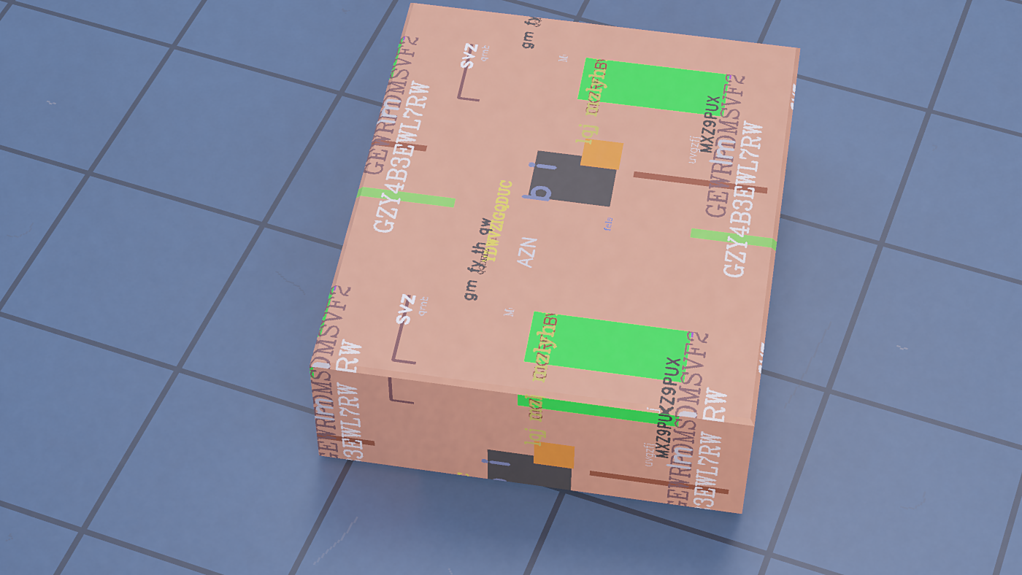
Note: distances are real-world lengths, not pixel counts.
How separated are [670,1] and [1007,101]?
2.80 inches

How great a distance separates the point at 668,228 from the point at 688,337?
0.079ft

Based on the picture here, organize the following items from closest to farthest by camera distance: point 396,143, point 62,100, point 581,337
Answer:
point 581,337, point 396,143, point 62,100

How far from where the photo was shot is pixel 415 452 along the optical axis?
394mm

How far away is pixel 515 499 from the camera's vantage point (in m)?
0.395

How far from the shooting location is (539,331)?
383mm

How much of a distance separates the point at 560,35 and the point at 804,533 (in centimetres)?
10.4

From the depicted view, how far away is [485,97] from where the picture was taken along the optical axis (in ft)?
1.370

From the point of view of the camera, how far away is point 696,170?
16.00 inches

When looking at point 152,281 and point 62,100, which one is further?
point 62,100

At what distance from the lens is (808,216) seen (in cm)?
43.5

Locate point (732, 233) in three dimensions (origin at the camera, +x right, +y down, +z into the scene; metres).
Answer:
(0.038, -0.009, 0.397)

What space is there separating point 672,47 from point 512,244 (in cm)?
5.6

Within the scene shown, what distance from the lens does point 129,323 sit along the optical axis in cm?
41.9

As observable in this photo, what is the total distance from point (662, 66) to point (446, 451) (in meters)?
0.084

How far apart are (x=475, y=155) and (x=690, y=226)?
0.134 ft

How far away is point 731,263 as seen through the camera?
393 millimetres

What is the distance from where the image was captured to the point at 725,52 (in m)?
0.425

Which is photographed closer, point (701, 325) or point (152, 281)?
point (701, 325)

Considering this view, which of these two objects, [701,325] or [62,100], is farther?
[62,100]

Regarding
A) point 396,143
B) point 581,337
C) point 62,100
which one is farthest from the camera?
point 62,100

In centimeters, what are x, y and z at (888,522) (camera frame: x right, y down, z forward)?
(6.4, 4.0, 39.2)

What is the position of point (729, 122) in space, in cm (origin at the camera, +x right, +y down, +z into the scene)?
(3.9, -3.0, 41.4)
